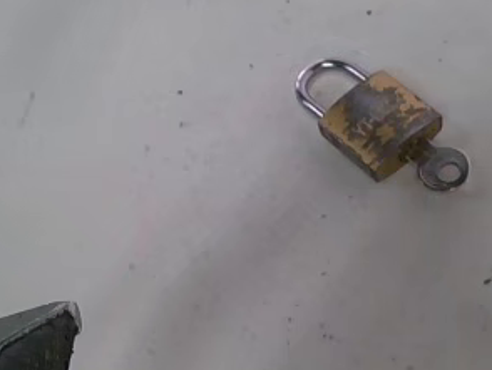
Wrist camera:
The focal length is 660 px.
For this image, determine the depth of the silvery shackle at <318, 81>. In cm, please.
18 cm
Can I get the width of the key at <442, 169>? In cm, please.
1 cm
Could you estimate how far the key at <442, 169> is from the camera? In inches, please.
6 in
